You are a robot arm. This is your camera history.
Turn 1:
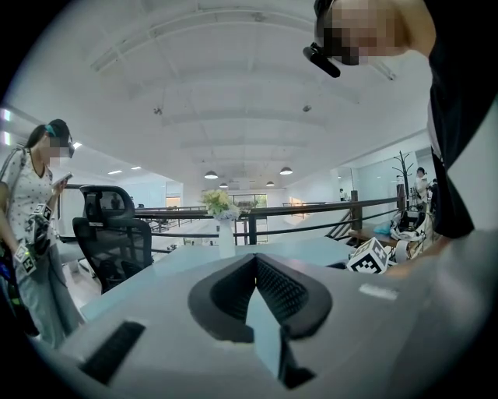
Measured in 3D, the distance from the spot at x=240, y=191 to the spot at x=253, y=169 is 1.38 meters.
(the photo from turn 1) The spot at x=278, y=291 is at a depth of 0.07 meters.
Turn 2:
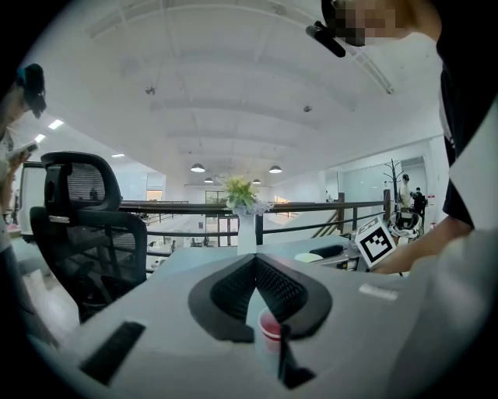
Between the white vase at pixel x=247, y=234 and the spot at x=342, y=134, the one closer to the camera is the white vase at pixel x=247, y=234.
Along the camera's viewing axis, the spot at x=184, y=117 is 2.93 meters out.
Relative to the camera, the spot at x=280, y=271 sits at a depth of 0.07 meters.
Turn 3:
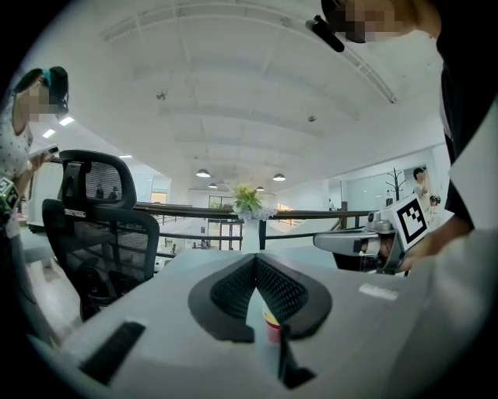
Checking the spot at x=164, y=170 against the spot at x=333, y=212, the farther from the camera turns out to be the spot at x=164, y=170.
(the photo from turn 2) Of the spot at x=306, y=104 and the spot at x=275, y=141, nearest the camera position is the spot at x=306, y=104.
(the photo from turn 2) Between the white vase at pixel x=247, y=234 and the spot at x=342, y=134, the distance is 4.27 meters.
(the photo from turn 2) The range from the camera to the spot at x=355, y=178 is 3.91 meters.
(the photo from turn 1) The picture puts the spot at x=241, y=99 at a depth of 2.43 meters.
